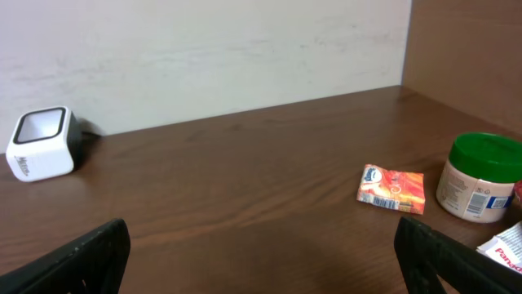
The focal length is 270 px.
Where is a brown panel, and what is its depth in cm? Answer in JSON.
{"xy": [465, 49], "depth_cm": 51.1}
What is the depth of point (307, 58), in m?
0.609
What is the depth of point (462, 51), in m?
0.515
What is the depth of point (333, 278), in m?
0.257
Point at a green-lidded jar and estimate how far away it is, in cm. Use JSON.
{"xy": [481, 177], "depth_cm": 27.2}
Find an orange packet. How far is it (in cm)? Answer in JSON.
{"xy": [392, 189], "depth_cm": 33.2}
